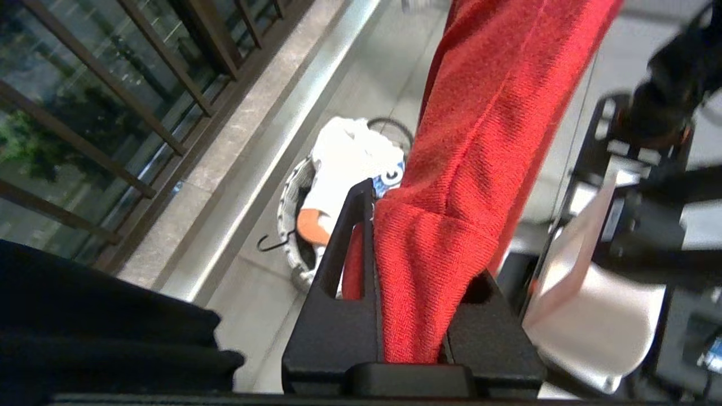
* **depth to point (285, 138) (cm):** 117
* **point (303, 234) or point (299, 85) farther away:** point (299, 85)
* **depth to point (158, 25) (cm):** 80
